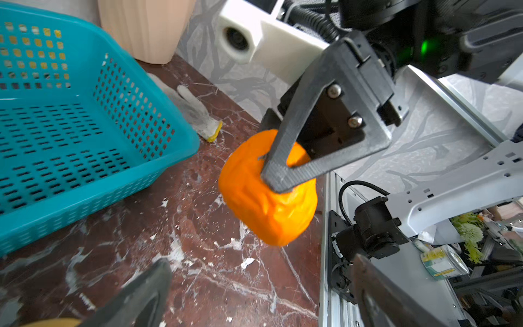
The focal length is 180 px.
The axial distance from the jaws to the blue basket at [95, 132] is 21 centimeters.
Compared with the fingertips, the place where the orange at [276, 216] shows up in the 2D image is higher.
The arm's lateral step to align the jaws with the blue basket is 26 centimeters to the left.
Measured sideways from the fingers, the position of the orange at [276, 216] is 1 centimeter to the right.
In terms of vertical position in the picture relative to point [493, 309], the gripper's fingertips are further up.
